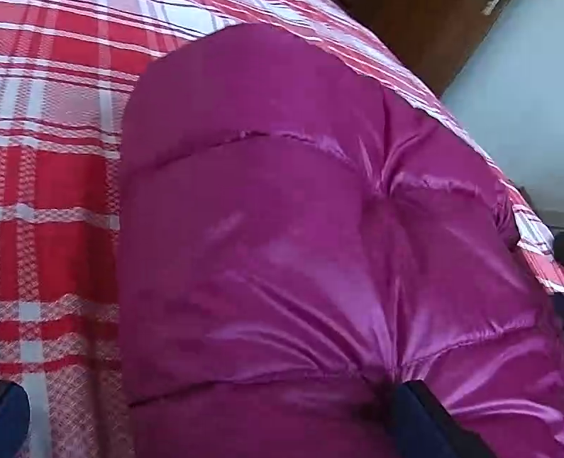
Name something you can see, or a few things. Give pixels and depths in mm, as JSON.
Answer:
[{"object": "jacket", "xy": [308, 267], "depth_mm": 114}]

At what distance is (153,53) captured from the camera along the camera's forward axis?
278 millimetres

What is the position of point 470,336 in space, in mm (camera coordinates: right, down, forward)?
(62, 33, 131)

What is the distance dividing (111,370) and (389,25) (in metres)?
2.581

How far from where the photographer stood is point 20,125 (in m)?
0.168

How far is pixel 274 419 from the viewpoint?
3.84 inches

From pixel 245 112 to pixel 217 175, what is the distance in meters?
0.025

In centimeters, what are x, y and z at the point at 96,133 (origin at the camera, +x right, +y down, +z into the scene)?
(-8.6, -4.6, 19.0)

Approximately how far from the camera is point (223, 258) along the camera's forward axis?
0.364 ft

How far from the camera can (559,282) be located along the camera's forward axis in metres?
0.394

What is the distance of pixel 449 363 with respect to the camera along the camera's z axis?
0.125 metres

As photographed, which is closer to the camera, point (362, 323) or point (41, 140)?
point (362, 323)

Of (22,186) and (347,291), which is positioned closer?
(347,291)

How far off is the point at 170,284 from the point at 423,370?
0.078 m

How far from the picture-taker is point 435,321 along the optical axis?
128 mm

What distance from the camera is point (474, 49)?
74.00 inches

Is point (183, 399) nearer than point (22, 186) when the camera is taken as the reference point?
Yes

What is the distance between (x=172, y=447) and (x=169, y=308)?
3.6cm
